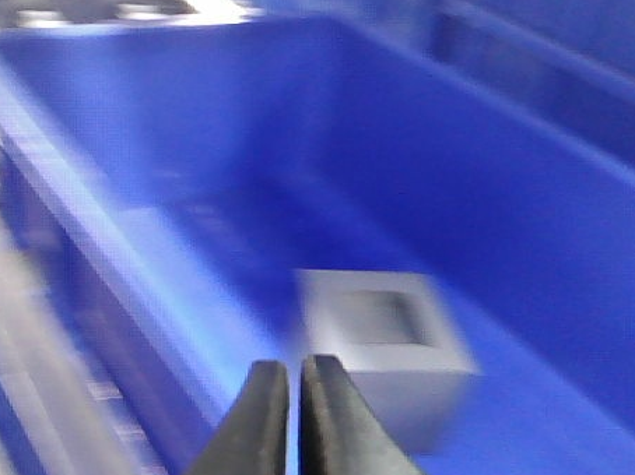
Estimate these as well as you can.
From where the camera stands, is the block at (388,354) or the bin at (73,176) closer?
bin
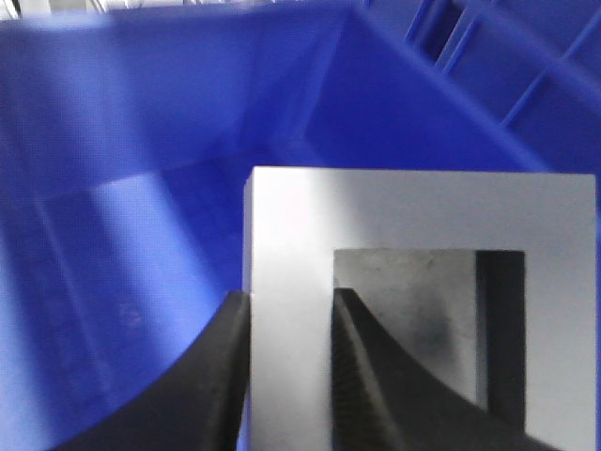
From where the camera stands, is the spot at pixel (46,188) or the spot at pixel (582,328) closer?
spot at pixel (582,328)
